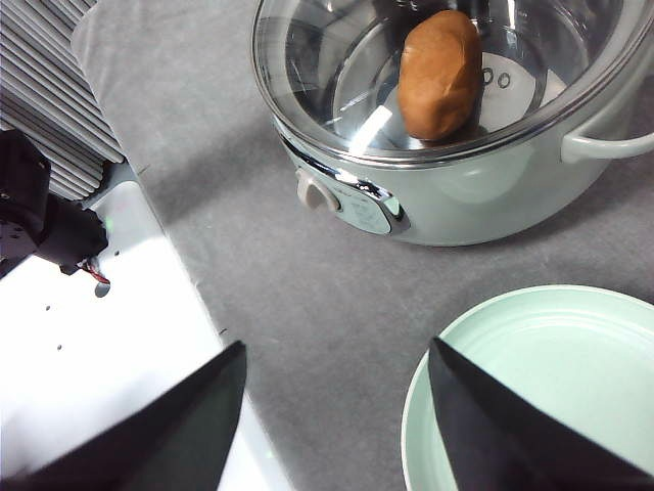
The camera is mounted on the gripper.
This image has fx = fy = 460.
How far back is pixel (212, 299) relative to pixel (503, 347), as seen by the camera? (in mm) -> Around 104 mm, I think.
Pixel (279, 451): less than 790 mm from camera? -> Yep
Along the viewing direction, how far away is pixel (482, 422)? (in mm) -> 87 mm or so.
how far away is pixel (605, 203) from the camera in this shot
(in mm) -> Pixel (605, 203) sits about 333 mm away.
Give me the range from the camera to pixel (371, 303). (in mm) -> Estimated at 367 mm.
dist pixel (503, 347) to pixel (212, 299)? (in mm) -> Looks like 250 mm.
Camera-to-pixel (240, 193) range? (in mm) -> 453 mm, roughly.
